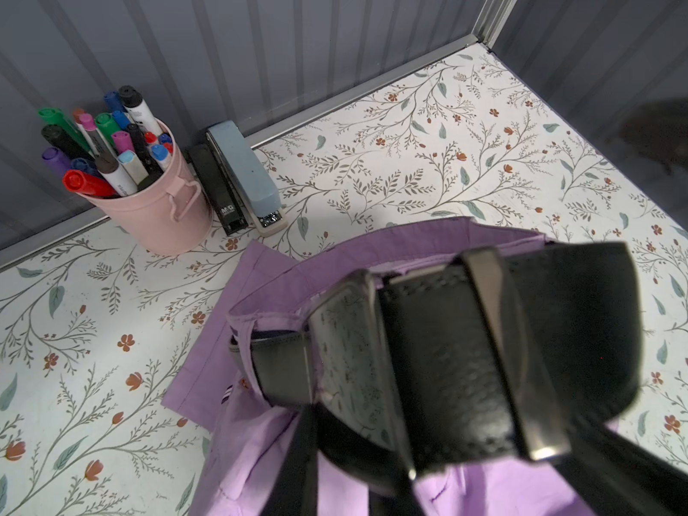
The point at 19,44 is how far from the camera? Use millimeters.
233 mm
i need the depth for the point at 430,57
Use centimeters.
53.6 cm
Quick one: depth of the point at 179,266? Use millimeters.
342 mm
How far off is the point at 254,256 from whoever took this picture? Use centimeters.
35.3 cm
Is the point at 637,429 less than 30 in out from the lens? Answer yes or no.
yes
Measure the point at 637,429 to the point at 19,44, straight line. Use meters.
0.695 m
